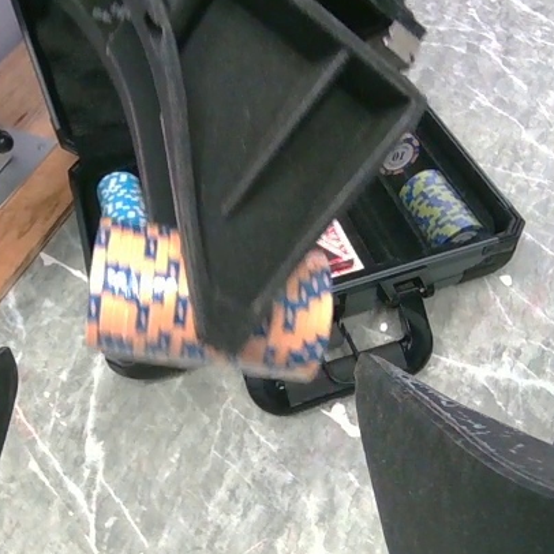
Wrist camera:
For the roll at pixel (x=444, y=217), the width is 0.038 m.
From the lens, the black case at pixel (x=411, y=269) is about 0.417 m away.
Looking through the camera, the roll at pixel (x=444, y=217) is about 0.444 m away.
